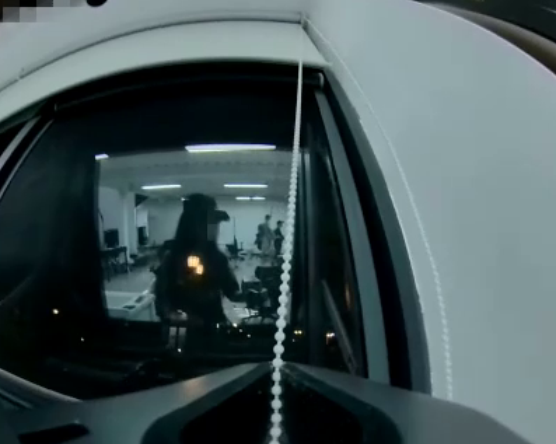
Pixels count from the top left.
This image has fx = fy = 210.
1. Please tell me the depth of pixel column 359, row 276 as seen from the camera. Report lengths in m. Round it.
That's 0.27 m.
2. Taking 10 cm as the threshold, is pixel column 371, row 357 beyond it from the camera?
yes
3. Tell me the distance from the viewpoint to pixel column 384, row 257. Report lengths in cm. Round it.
Roughly 27 cm.
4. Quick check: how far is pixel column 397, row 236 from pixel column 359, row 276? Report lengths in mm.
Close to 80 mm.
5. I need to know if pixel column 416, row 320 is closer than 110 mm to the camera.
no
